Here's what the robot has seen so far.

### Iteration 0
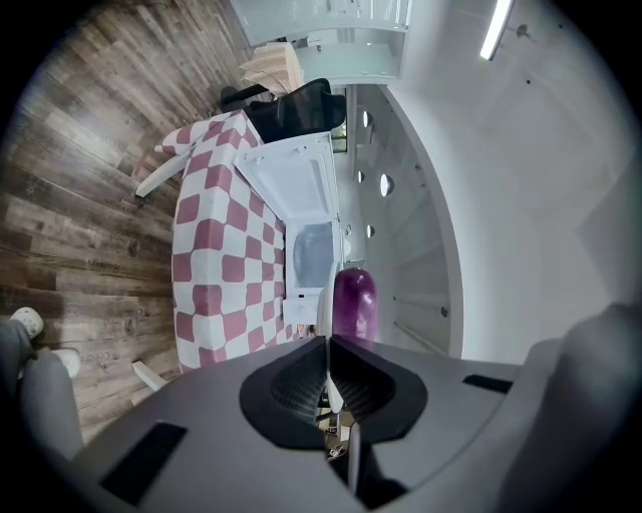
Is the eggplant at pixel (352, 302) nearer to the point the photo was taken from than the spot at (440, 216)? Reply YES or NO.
YES
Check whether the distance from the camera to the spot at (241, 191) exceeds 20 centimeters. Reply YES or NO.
YES

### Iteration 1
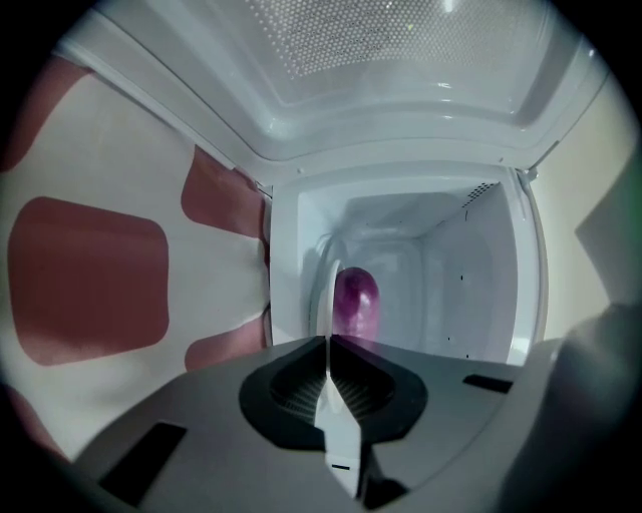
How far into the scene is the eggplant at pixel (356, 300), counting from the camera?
12 centimeters
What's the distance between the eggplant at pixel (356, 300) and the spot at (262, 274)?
9 centimeters
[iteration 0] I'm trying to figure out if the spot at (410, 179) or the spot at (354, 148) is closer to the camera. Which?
The spot at (410, 179)
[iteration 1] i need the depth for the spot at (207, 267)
9 centimeters
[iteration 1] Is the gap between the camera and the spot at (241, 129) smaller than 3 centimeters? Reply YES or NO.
NO
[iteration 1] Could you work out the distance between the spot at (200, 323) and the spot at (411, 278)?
36 centimeters
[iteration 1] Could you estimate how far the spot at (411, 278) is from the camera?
31 centimeters
